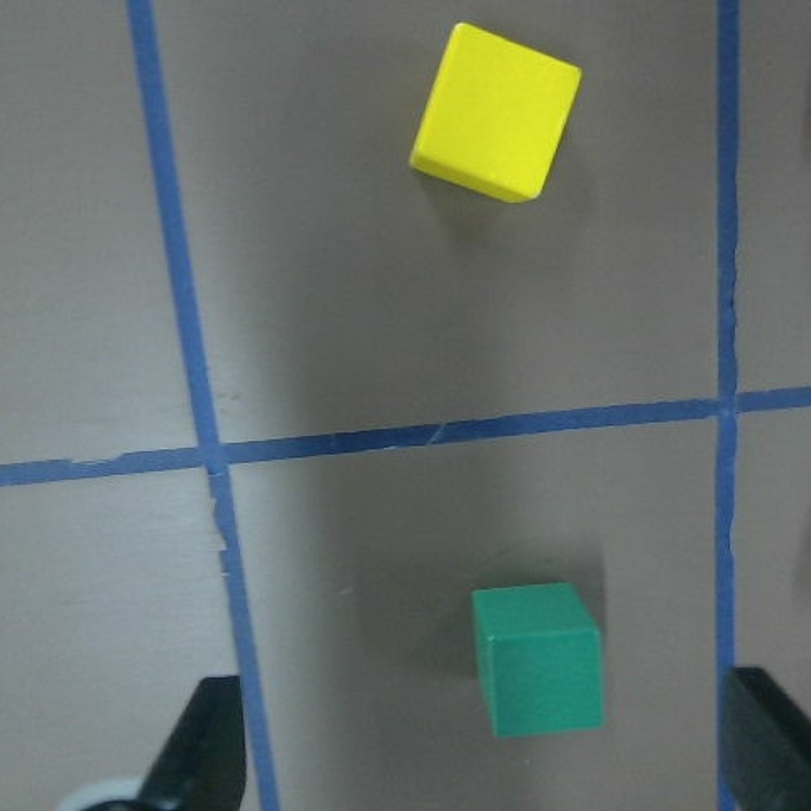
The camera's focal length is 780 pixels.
| hand lateral shift for the yellow block at [499, 105] | right: 1.7 centimeters |
| the green block at [536, 634] side-to-side offset | right: 3.8 centimeters |
| the yellow block at [499, 105] vertical misalignment, end effector frame | up: 15.4 centimeters |
| TCP to the green block at [536, 634] along tool axis | 17.2 centimeters |
